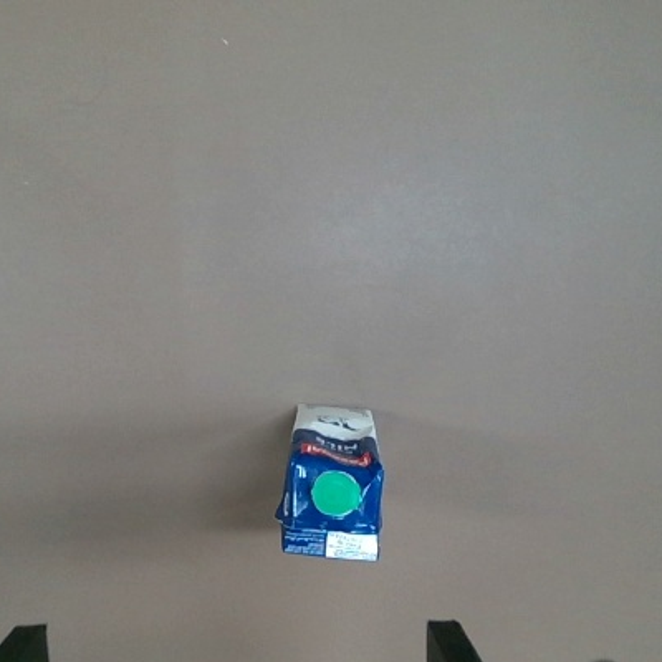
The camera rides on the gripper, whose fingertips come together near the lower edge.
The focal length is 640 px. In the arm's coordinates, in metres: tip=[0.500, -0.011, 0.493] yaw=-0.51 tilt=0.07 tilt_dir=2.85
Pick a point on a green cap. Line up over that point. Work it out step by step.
Green cap: pixel (336, 492)
Going straight down, the gripper lands at: (296, 394)
Offset right in the image ≈ 0.034 m
Offset up in the image ≈ -0.045 m
Image right, in the arm's axes = (cos(yaw), sin(yaw)) = (cos(-0.51), sin(-0.51)) = (0.873, -0.488)
Image up, in the arm's axes = (-sin(yaw), cos(yaw)) = (0.488, 0.873)
Move = offset right × image right + offset up × image up = 0.034 × (0.873, -0.488) + (-0.045) × (0.488, 0.873) = (0.008, -0.056) m
Target = tip + move = (0.500, -0.011) + (0.008, -0.056) = (0.508, -0.067) m
Distance to move = √(0.008² + (-0.056)²) = 0.057 m
Lined up before the move (within 0.02 m)? 0.057 ≥ 0.02, so no
